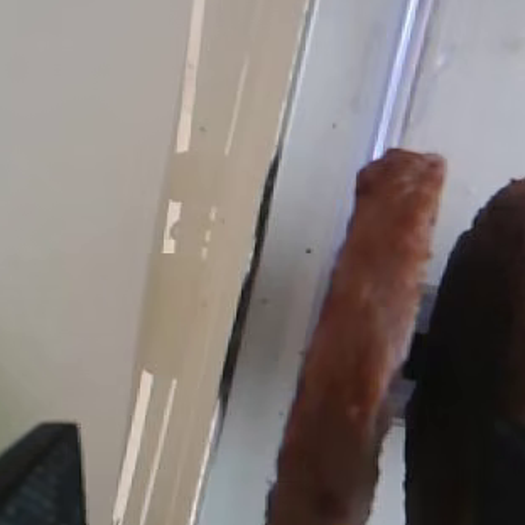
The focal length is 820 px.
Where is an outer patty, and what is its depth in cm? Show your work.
Location: (340, 417)
Edge pixels: (303, 369), (386, 389)
Span in the image = sqrt((386 - 303)^2 + (389 - 369)^2) = 85 px
Actual span ≈ 1.3 cm
Distance from the camera = focal length * actual span / span in the image = 820 * 1.3 / 85 = 12.5 cm
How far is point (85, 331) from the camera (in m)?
0.21
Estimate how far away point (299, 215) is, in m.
0.21
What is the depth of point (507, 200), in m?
0.16
